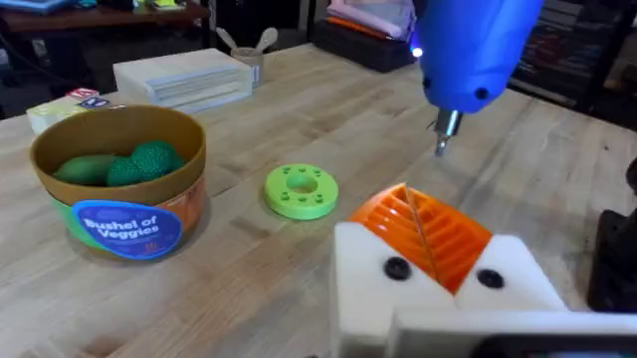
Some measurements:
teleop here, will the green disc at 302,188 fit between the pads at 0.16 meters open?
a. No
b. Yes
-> b
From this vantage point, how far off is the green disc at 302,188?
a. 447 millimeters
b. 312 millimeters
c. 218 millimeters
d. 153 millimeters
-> a
